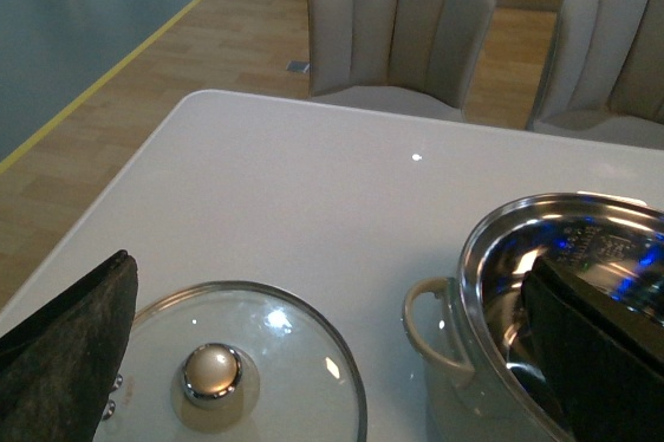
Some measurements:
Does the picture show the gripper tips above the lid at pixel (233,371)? Yes.
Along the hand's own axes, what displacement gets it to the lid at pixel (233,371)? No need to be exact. Left by 5 centimeters, then down by 23 centimeters, then forward by 15 centimeters.
